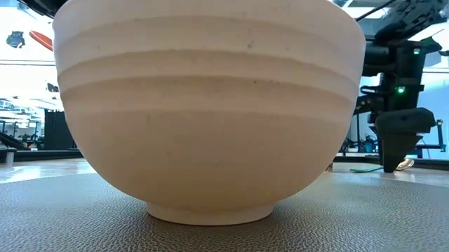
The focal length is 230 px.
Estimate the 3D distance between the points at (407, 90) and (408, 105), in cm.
2.3
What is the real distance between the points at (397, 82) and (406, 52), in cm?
4.7
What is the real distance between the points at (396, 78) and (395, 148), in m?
0.111
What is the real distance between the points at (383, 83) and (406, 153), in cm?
11.7
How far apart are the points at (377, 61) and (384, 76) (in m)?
0.041
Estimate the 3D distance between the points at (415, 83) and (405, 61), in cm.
3.7
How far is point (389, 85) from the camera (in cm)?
36.9
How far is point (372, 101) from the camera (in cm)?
38.0
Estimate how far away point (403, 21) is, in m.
0.340
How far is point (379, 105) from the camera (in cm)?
37.3
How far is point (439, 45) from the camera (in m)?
0.356
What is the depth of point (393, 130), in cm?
31.5
